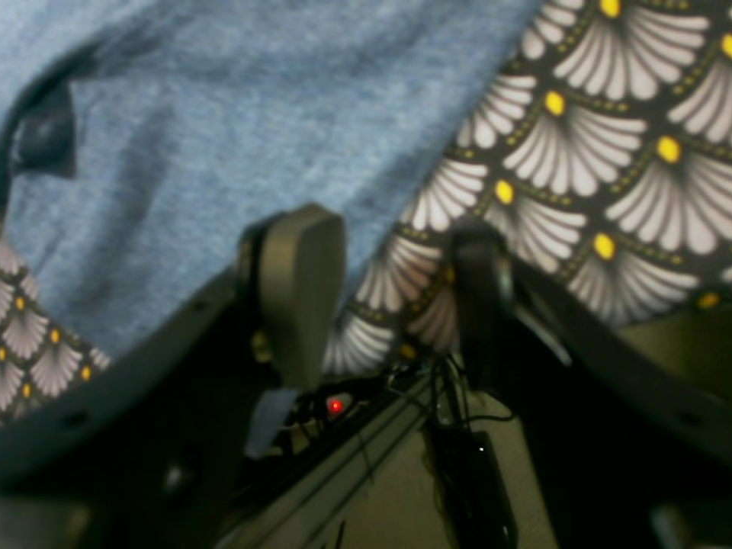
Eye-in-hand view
Input: From where this photo was taken, how far away is the surface at [575, 213]? A rough figure will do. Spell it out.
Output: ten centimetres
Input: Let me know the depth of the surface at [193, 81]. A rough figure will do. Spell it out.
Output: fifteen centimetres
Input: Assess if the surface at [654, 92] is at a larger distance from the camera than the surface at [94, 56]. (yes/no)
Output: no
Input: So how far is the surface at [713, 301] from the surface at [654, 92]? A rough figure will do. Spell it out.
Output: five centimetres
